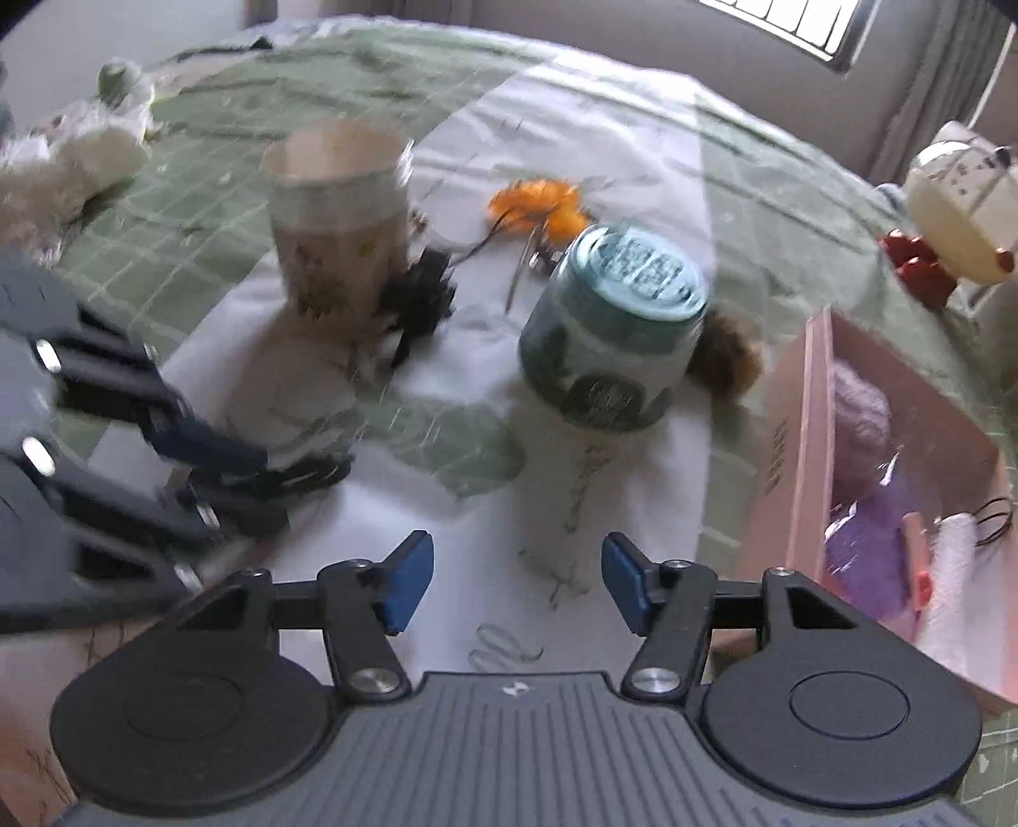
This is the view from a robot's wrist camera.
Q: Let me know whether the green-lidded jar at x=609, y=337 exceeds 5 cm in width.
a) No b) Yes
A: b) Yes
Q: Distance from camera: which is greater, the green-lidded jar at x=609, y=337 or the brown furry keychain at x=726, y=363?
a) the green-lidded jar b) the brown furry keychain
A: b) the brown furry keychain
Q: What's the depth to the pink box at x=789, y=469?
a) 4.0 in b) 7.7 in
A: b) 7.7 in
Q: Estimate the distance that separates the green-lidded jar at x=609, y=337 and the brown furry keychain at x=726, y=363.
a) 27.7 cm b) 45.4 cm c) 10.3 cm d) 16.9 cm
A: c) 10.3 cm
